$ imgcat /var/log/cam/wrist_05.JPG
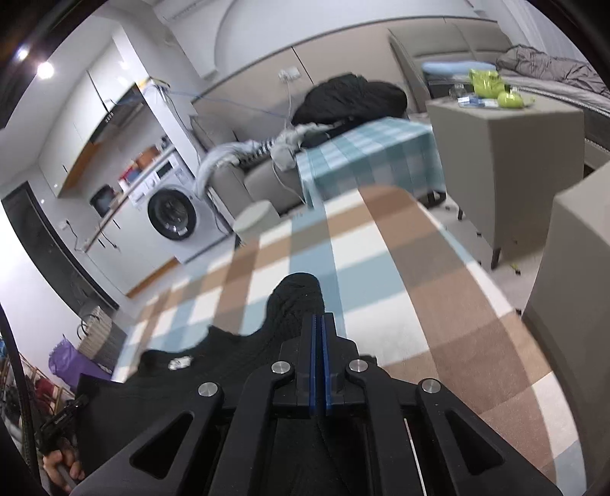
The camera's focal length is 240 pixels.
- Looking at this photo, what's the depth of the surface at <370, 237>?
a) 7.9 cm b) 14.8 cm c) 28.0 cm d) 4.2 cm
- c
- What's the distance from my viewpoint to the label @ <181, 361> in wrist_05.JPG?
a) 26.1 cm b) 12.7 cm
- a
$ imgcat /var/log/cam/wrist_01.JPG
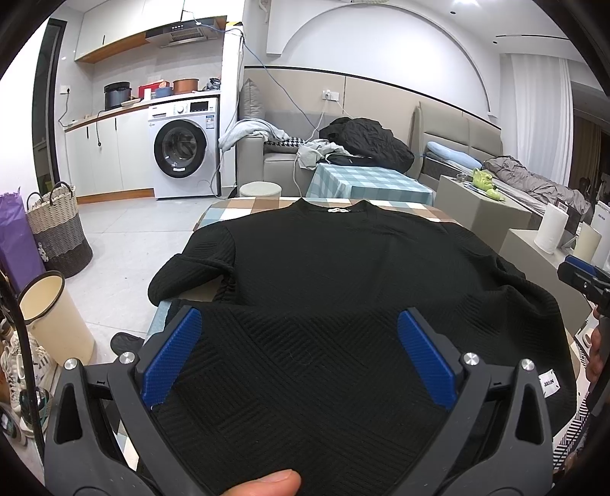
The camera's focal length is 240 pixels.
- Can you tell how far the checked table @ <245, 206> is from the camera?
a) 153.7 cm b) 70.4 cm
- b
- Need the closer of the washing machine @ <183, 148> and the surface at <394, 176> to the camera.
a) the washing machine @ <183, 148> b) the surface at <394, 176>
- b
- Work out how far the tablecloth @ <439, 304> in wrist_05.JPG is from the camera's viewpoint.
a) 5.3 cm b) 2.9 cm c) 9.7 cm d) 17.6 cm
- d
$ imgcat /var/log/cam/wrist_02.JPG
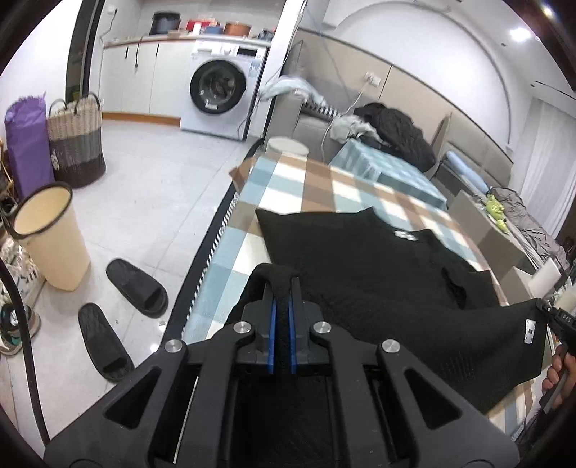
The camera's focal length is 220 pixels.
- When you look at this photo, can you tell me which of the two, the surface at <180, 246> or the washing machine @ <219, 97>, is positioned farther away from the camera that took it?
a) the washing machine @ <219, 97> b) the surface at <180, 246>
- a
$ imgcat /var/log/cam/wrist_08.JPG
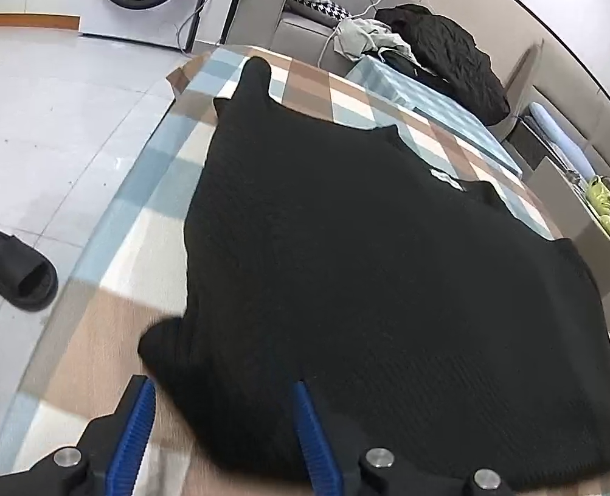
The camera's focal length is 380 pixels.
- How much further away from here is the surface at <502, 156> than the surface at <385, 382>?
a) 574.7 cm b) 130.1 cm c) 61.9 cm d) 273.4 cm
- b
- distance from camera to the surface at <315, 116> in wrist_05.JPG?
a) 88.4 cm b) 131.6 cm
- b
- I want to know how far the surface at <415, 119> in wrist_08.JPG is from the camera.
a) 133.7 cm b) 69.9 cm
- b
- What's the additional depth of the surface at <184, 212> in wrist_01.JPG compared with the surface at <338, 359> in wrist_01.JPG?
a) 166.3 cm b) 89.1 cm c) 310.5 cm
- a
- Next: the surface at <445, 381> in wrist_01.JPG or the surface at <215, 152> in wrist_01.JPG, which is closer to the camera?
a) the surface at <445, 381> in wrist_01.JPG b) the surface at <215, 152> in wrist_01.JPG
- a
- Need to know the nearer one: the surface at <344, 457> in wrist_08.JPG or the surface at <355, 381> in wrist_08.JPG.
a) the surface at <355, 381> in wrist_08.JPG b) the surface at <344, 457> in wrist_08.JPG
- b
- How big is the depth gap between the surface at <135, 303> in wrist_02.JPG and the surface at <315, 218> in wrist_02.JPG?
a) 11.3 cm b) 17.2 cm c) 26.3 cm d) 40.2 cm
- c
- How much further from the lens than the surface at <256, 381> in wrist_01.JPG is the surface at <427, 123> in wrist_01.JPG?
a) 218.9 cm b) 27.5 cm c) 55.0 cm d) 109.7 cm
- a
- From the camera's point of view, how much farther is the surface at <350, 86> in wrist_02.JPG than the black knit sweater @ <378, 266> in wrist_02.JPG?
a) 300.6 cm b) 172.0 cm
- b
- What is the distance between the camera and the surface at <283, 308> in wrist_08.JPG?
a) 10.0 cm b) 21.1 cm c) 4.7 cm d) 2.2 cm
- b
